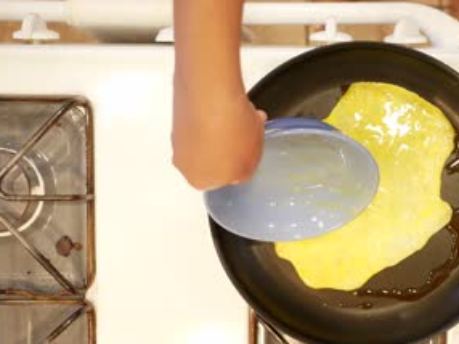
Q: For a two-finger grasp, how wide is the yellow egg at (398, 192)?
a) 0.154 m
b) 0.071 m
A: a
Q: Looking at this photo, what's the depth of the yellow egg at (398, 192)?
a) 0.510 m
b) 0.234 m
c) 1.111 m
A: c
